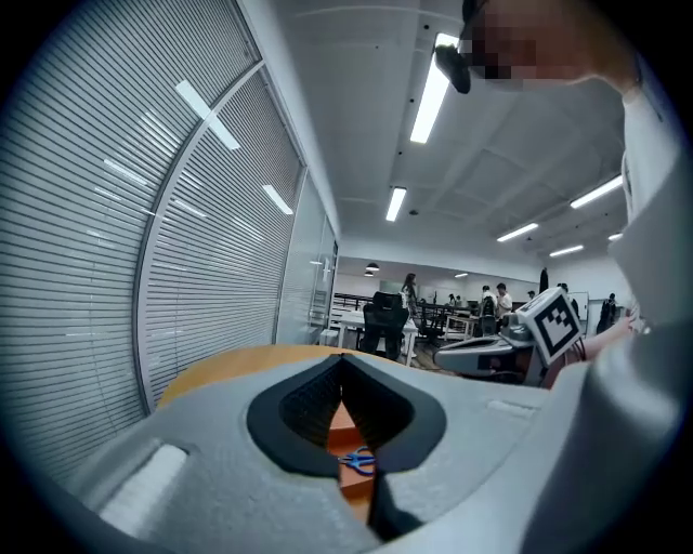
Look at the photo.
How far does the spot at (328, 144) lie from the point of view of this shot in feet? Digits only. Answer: 6.9
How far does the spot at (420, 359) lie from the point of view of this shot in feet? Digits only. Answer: 9.3
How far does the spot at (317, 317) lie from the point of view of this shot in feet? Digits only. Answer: 10.0
